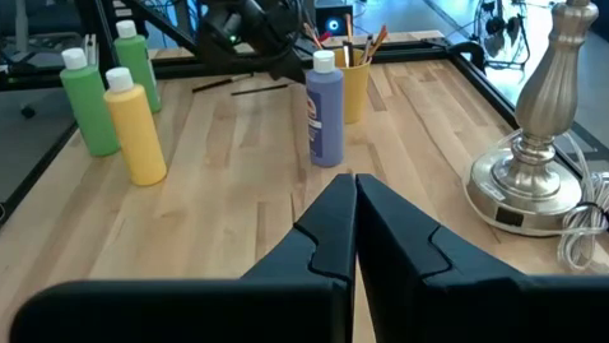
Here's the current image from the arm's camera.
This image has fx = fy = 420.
Query: Say how far the yellow cup at column 357, row 74 is from the purple bottle at column 326, row 78.
Result: 13 centimeters.
Query: How wide should I open the fingers to get around the purple bottle?
Result: 5 centimeters.
Query: Compare the depth of the purple bottle and the yellow cup; which is closer to the camera?
Result: The purple bottle.
